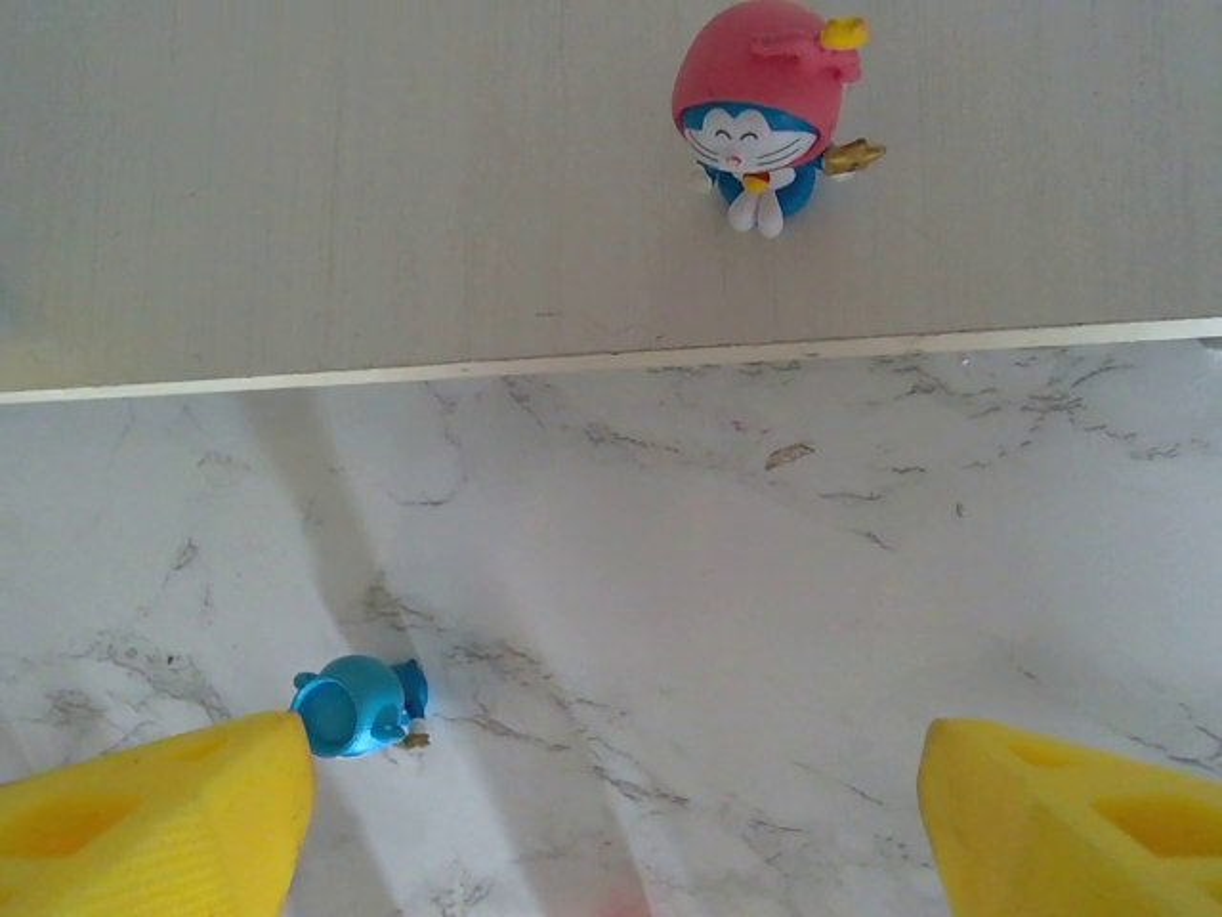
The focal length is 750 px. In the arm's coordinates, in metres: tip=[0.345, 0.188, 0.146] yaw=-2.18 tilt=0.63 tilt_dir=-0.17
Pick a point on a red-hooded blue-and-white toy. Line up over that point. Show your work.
Red-hooded blue-and-white toy: pixel (768, 113)
Where the gripper would land: (752, 647)
Gap right in the image ~ 0.018 m
Gap up in the image ~ 0.097 m
Image right, in the arm's axes = (cos(yaw), sin(yaw)) = (cos(-2.18), sin(-2.18)) = (-0.572, -0.820)
Image up, in the arm's axes = (-sin(yaw), cos(yaw)) = (0.820, -0.572)
Move = gap right * image right + gap up * image up = 0.018 * (-0.572, -0.820) + 0.097 * (0.820, -0.572) = (0.069, -0.070) m
Target = tip + move = (0.345, 0.188) + (0.069, -0.070) = (0.414, 0.118) m
Length of the move = sqrt(0.069**2 + (-0.070)**2) = 0.098 m
Lined up before moving (within 0.02 m)? 0.098 >= 0.02, so no
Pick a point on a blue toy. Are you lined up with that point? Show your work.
Blue toy: pixel (358, 705)
Where the gripper would land: (752, 647)
Gap right in the image ~ -0.103 m
Gap up in the image ~ -0.016 m
Image right, in the arm's axes = (cos(yaw), sin(yaw)) = (cos(-2.18), sin(-2.18)) = (-0.572, -0.820)
Image up, in the arm's axes = (-sin(yaw), cos(yaw)) = (0.820, -0.572)
Move = gap right * image right + gap up * image up = -0.103 * (-0.572, -0.820) + (-0.016) * (0.820, -0.572) = (0.046, 0.094) m
Target = tip + move = (0.345, 0.188) + (0.046, 0.094) = (0.391, 0.282) m
Length of the move = sqrt(0.046**2 + 0.094**2) = 0.105 m
Lined up (within 0.02 m)? 0.105 >= 0.02, so no
